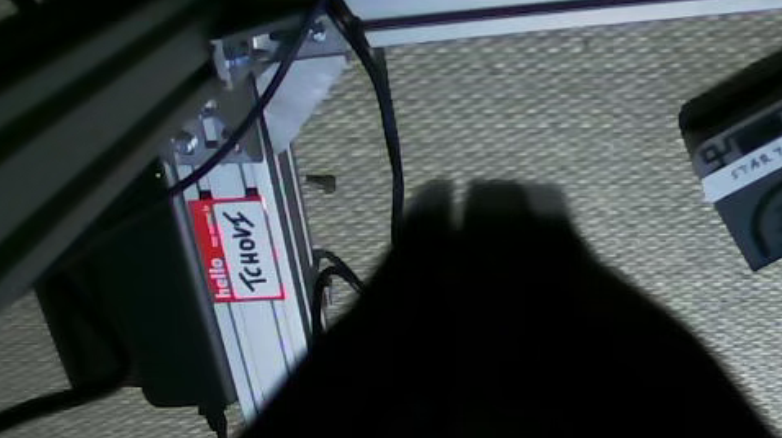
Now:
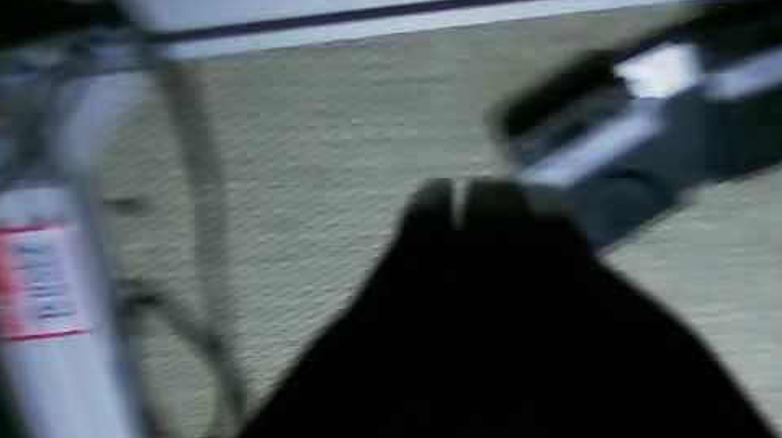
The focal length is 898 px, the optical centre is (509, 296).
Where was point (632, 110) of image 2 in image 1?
out of view
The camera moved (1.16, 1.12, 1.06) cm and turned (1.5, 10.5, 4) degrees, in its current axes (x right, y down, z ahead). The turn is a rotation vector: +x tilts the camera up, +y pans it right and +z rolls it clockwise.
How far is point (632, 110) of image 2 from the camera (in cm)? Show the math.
Same point in image 1: out of view, so can't triangulate
Depth ≈ 56.9 cm
